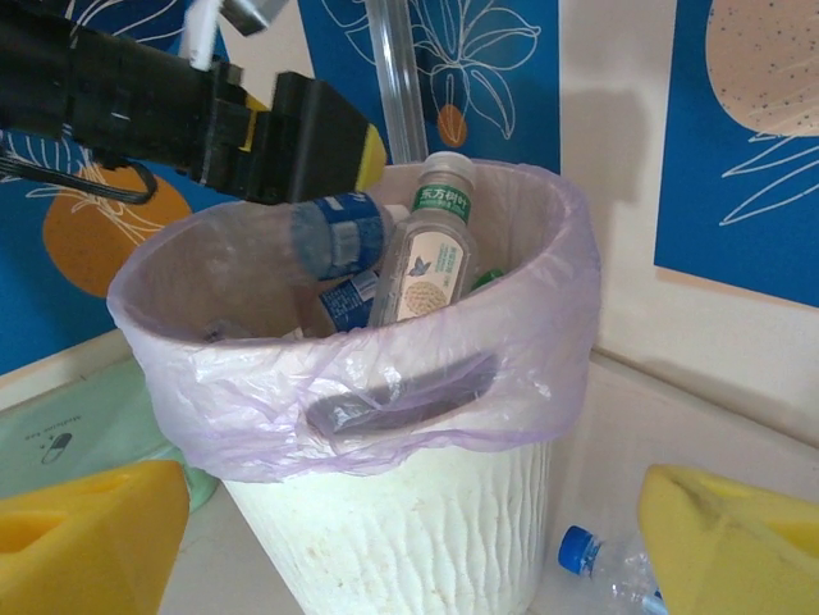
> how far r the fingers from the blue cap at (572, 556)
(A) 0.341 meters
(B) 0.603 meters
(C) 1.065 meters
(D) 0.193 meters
(A) 0.341 meters
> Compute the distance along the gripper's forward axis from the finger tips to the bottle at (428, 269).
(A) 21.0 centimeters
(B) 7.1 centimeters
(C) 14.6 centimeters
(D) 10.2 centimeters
(A) 21.0 centimeters
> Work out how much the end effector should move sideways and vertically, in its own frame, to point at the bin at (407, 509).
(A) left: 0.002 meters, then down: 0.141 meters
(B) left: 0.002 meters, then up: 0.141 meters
(A) left: 0.002 meters, then down: 0.141 meters
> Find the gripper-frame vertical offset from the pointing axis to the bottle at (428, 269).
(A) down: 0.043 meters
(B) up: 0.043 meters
(A) down: 0.043 meters
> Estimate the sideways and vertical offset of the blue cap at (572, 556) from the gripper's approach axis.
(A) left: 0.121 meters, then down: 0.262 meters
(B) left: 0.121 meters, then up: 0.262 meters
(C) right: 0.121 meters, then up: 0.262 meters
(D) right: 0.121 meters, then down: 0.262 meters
(D) right: 0.121 meters, then down: 0.262 meters
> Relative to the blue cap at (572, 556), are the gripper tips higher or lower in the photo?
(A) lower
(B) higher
(B) higher
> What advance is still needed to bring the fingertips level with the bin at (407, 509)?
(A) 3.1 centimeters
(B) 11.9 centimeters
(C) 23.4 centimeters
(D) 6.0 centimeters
(B) 11.9 centimeters
